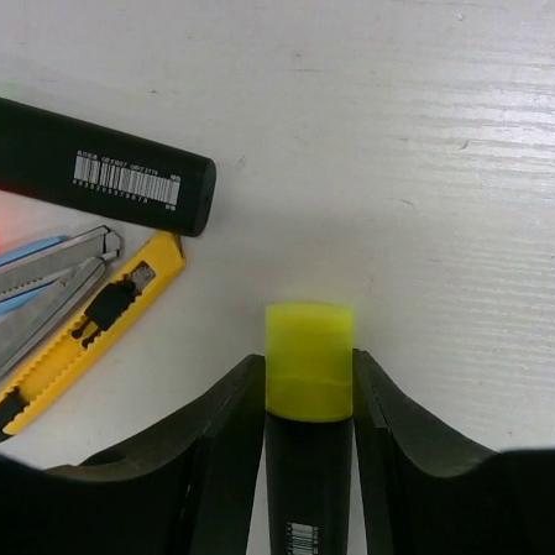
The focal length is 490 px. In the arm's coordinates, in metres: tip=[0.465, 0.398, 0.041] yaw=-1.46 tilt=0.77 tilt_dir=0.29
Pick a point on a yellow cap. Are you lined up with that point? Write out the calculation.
Yellow cap: at (309, 340)
Spot straight below the gripper: (309, 363)
Error right in the image ≈ 0.003 m
Error up in the image ≈ 0.010 m
Image right, in the arm's axes = (cos(yaw), sin(yaw)) = (cos(-1.46), sin(-1.46)) = (0.111, -0.994)
Image up, in the arm's axes = (-sin(yaw), cos(yaw)) = (0.994, 0.111)
Move = error right × image right + error up × image up = 0.003 × (0.111, -0.994) + 0.010 × (0.994, 0.111) = (0.010, -0.002) m
New position = tip + move = (0.465, 0.398) + (0.010, -0.002) = (0.475, 0.396) m
Length of the move = √(0.010² + (-0.002)²) = 0.010 m
Lined up (within 0.02 m)? 0.010 < 0.02, so yes
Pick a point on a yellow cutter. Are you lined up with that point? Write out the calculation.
Yellow cutter: at (83, 331)
Spot straight below the gripper: (309, 363)
Error right in the image ≈ -0.076 m
Error up in the image ≈ 0.008 m
Image right, in the arm's axes = (cos(yaw), sin(yaw)) = (cos(-1.46), sin(-1.46)) = (0.111, -0.994)
Image up, in the arm's axes = (-sin(yaw), cos(yaw)) = (0.994, 0.111)
Move = error right × image right + error up × image up = -0.076 × (0.111, -0.994) + 0.008 × (0.994, 0.111) = (0.000, 0.076) m
New position = tip + move = (0.465, 0.398) + (0.000, 0.076) = (0.465, 0.474) m
Length of the move = √(0.000² + 0.076²) = 0.076 m
Lined up (within 0.02 m)? 0.076 ≥ 0.02, so no
